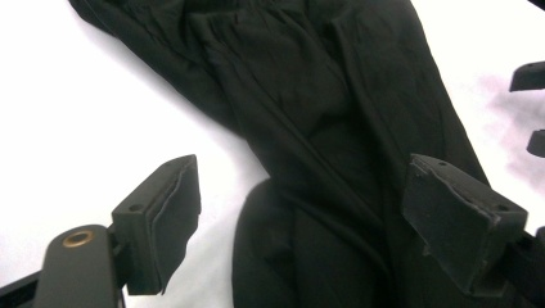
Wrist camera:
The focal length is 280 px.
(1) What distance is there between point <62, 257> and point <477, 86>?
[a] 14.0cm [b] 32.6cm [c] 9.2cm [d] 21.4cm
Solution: b
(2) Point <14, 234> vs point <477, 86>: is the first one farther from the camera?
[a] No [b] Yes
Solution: a
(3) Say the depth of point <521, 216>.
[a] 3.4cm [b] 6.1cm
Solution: b
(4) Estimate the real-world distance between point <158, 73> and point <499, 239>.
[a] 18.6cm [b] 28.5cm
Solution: a
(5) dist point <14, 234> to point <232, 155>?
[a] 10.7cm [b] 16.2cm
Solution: a
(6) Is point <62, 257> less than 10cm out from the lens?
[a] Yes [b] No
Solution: a
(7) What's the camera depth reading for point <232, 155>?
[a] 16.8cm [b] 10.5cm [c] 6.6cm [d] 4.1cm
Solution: a
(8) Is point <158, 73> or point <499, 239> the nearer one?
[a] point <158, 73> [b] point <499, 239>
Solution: b
